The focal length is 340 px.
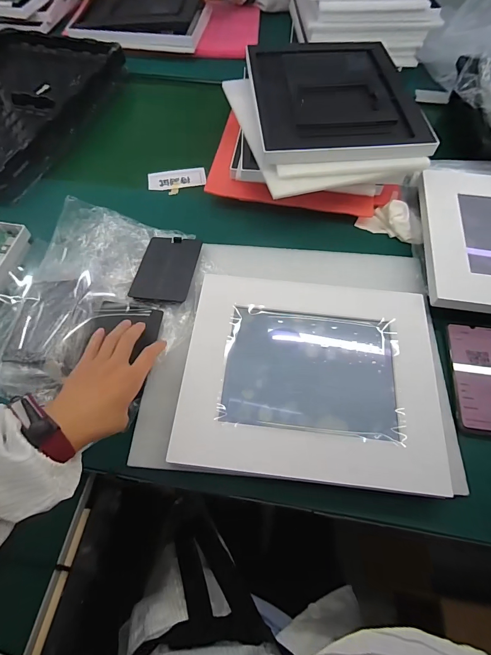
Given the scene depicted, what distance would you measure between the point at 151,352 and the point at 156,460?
0.12 meters

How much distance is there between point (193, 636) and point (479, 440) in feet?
1.42

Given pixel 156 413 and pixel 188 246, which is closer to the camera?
pixel 156 413

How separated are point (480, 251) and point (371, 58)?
38.0 centimetres

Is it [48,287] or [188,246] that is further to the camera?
[188,246]

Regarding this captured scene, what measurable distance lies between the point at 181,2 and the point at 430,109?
0.63 meters

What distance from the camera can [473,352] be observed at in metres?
0.45

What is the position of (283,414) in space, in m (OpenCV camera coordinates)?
(0.045, 0.102, 0.402)

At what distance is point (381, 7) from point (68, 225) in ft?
2.47

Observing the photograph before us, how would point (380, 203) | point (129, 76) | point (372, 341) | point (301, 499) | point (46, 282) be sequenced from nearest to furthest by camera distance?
point (301, 499)
point (372, 341)
point (46, 282)
point (380, 203)
point (129, 76)

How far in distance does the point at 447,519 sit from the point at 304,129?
1.785ft

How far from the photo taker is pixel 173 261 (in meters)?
0.51

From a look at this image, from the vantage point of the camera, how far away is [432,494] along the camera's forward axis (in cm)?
36.0

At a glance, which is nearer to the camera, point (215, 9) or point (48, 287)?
point (48, 287)

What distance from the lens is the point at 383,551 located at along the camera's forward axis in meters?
0.73

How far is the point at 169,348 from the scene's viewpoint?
451 mm

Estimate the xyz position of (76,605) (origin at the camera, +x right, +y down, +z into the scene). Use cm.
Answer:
(-29.5, 48.5, 60.0)

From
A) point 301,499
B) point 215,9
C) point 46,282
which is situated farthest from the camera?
point 215,9

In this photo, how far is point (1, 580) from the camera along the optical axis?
40.3cm

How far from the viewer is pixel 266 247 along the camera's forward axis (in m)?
0.62

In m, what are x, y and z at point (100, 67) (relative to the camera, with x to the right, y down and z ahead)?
(-0.300, -0.539, 0.710)

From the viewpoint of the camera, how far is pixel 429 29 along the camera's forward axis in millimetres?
708

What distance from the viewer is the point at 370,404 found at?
1.320 feet
